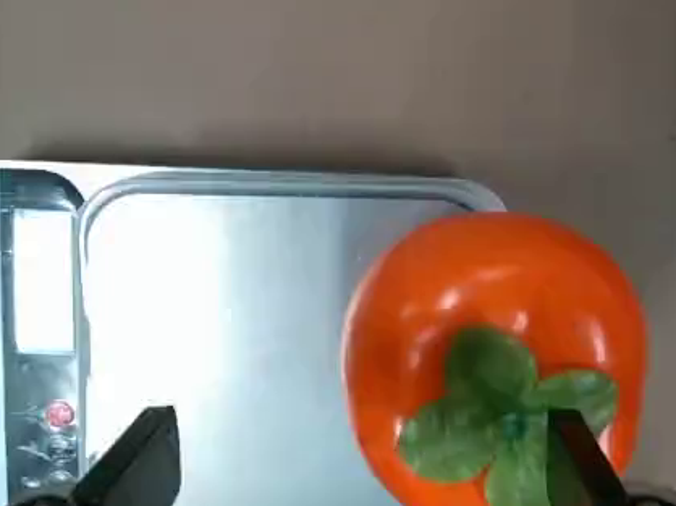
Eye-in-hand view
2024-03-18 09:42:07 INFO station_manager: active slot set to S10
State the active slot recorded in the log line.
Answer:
The active slot is S10.
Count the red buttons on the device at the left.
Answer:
One red button.
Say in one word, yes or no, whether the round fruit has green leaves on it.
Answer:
Yes
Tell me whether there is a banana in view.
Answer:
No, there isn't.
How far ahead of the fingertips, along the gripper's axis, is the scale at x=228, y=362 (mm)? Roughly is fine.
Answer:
65
